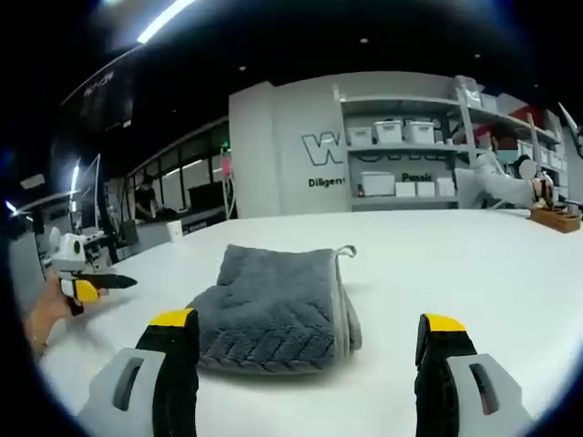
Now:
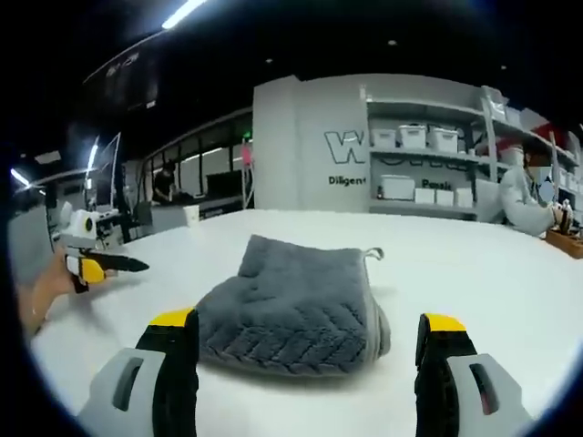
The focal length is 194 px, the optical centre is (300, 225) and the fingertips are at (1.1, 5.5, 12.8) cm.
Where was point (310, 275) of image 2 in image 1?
[282, 278]
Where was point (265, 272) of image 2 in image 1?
[241, 279]
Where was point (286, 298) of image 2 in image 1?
[259, 301]
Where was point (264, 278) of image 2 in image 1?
[240, 284]
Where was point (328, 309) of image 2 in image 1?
[294, 309]
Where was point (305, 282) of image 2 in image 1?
[277, 285]
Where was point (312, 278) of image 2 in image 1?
[284, 280]
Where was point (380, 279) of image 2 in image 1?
[359, 277]
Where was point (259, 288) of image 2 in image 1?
[234, 294]
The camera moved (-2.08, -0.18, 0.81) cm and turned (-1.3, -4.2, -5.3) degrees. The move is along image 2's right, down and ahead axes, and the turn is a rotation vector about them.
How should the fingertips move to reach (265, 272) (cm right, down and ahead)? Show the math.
Same point in image 1: (241, 279)
Lens distortion: too large to triangulate
Depth by eye ≈ 21.3 cm
Right of the camera ≈ -3.9 cm
Down from the camera ≈ 5.3 cm
Offset = (right, down, depth) - fingertips = (-3.9, 5.3, 21.3) - (1.1, 5.5, 12.8) = (-5.0, -0.2, 8.5) cm
Would the fingertips close on that exact spot? no
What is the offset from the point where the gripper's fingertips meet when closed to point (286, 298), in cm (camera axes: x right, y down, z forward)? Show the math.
Same point in image 1: (259, 301)
Lens distortion: too large to triangulate
Depth by eye ≈ 16.1 cm
Right of the camera ≈ -1.2 cm
Down from the camera ≈ 6.3 cm
Offset = (right, down, depth) - fingertips = (-1.2, 6.3, 16.1) - (1.1, 5.5, 12.8) = (-2.3, 0.8, 3.3) cm
Would the fingertips close on that exact spot? no
